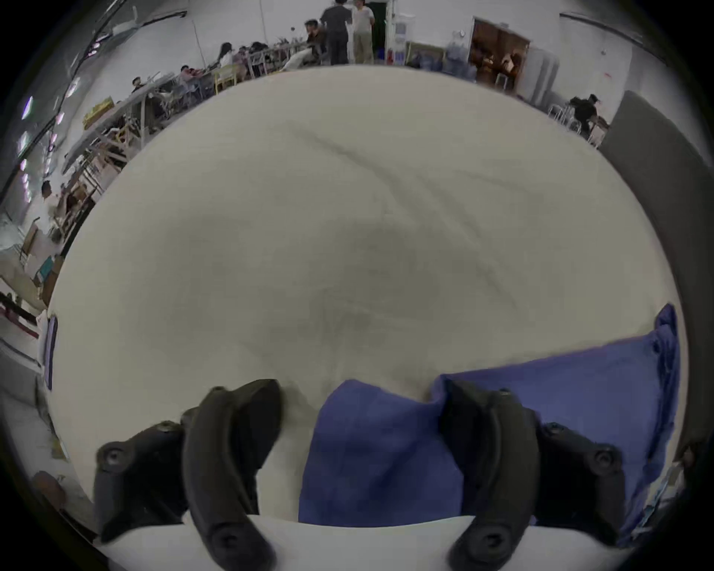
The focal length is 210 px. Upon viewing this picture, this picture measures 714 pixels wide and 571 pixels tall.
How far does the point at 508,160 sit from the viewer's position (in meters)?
0.225

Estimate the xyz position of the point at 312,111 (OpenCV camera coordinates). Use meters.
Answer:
(-0.071, -0.280, 0.259)

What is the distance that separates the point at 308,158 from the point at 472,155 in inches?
8.45

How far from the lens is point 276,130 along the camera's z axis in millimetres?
238

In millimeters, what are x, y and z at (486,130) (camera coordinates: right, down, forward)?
(212, -255, 242)

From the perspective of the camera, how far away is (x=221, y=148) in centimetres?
24.0

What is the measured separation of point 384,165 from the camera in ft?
0.730

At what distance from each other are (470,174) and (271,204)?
0.793ft

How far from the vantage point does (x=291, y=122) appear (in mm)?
244

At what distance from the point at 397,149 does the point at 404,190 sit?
0.067m

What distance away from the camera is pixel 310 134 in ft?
0.768

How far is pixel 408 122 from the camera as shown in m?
0.236

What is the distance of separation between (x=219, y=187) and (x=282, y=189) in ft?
0.316

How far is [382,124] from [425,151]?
74mm

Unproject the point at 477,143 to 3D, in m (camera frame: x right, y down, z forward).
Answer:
(0.173, -0.206, 0.228)

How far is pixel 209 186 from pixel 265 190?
9.8 cm

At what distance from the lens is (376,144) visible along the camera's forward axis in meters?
0.229

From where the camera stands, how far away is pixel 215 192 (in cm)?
21.7
